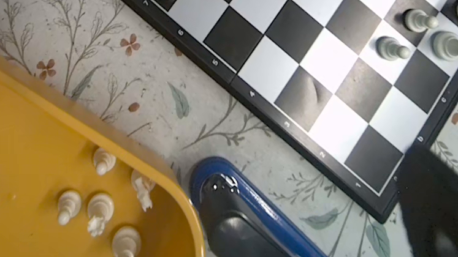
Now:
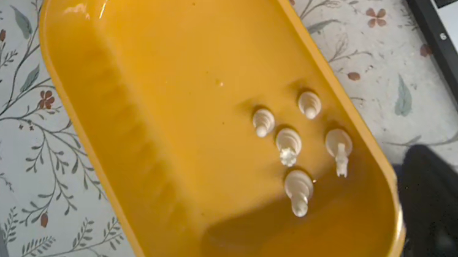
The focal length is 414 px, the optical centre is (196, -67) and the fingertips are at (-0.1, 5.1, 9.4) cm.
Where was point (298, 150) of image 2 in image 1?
[109, 211]
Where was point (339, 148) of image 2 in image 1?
[138, 184]
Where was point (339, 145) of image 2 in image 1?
[138, 181]
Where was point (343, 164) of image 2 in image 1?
[146, 197]
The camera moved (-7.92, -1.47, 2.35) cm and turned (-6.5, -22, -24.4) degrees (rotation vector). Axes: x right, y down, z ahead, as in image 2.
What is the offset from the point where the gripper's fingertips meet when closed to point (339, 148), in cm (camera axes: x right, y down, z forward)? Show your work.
Same point in image 1: (138, 184)
Lens distortion: small
Corrected for the turn = (138, 184) rotated by (6.5, 22, 24.4) degrees = (210, 110)
Shift in x = 210 - 339 = -129 px
Pixels from centre = 210 - 196 = 14 px
Depth = (focal length * move right - pixels from centre * move ahead) / shift = (414 * (-7.92) - 14 * 2.35) / (-129) = (-3278.88 - 32.9) / (-129) = -3311.78 / (-129) = 25.7 cm
Right of the camera: about 8.9 cm
Down from the camera: about 12.5 cm
Offset = (right, down, depth) - fingertips = (8.9, 12.5, 25.7) - (-0.1, 5.1, 9.4) = (9.0, 7.4, 16.3) cm
Would closing now pinch that exact spot? no
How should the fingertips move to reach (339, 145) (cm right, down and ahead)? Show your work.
Same point in image 1: (138, 181)
Lens distortion: small
Corrected for the turn = (138, 181) rotated by (6.5, 22, 24.4) degrees = (211, 107)
Shift in x = 211 - 339 = -128 px
Pixels from centre = 211 - 196 = 15 px
Depth = (focal length * move right - pixels from centre * move ahead) / shift = (414 * (-7.92) - 15 * 2.35) / (-128) = (-3278.88 - 35.25) / (-128) = -3314.13 / (-128) = 25.9 cm
Right of the camera: about 9.0 cm
Down from the camera: about 12.4 cm
Offset = (right, down, depth) - fingertips = (9.0, 12.4, 25.9) - (-0.1, 5.1, 9.4) = (9.1, 7.3, 16.5) cm
Would closing now pinch that exact spot? no
